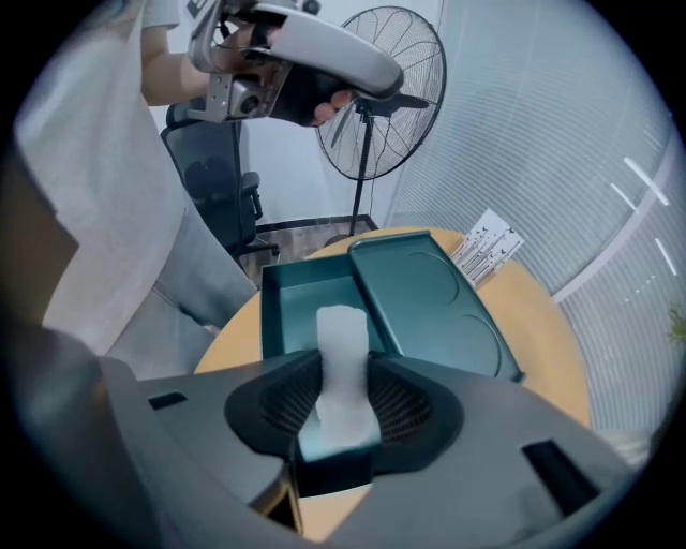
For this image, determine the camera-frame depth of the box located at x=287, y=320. 20.9 cm
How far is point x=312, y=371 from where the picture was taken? 9.4 cm
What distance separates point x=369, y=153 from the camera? 61.9 cm
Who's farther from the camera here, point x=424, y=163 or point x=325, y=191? point x=325, y=191
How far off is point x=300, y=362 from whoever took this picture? 8.5 cm
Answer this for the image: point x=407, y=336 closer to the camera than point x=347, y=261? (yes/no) yes
